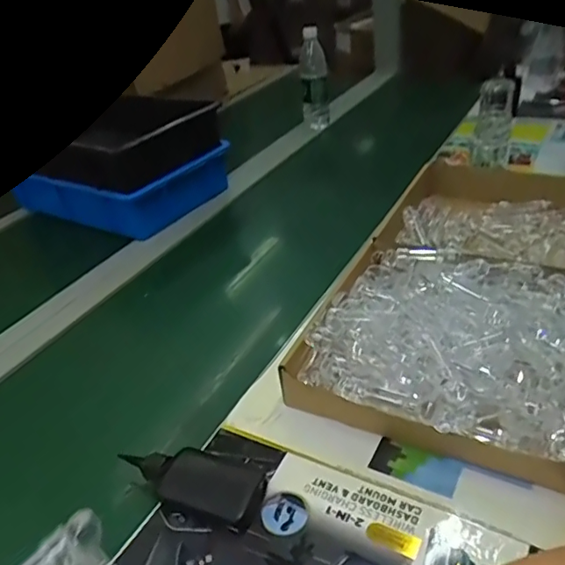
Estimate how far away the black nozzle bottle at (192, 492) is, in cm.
49.7
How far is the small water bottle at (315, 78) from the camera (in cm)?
134.6
